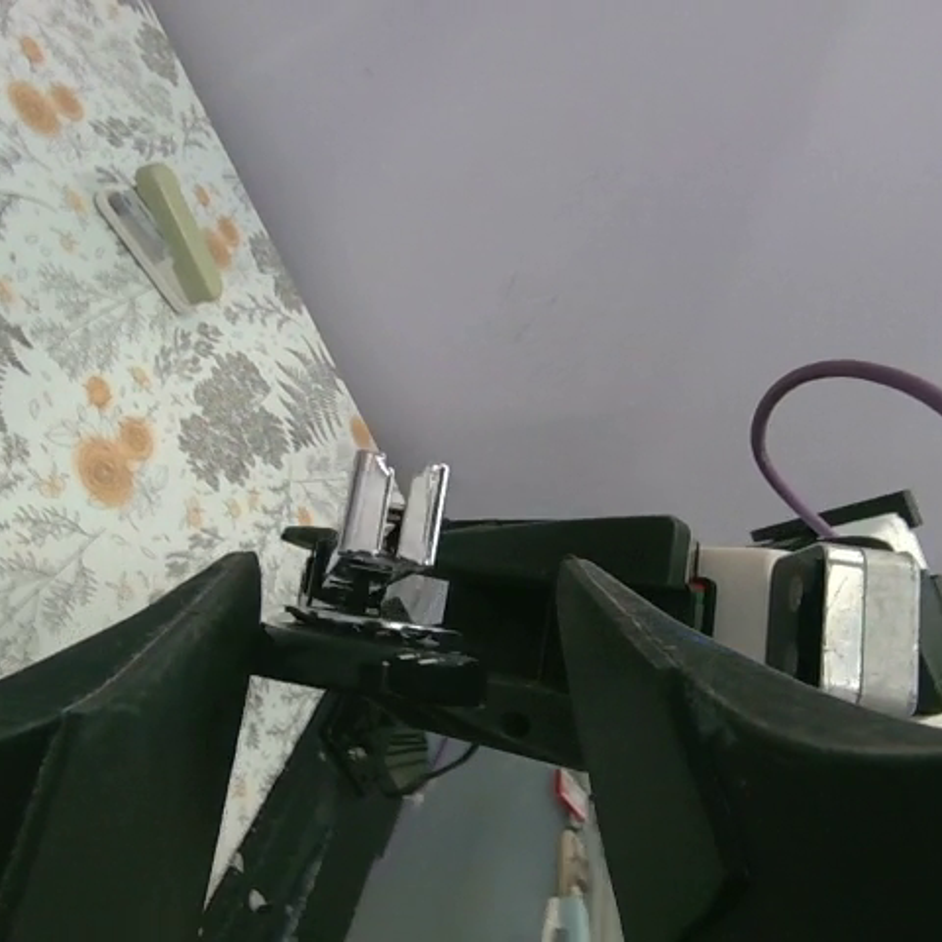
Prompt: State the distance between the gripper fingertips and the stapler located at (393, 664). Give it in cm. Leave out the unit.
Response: 1.8

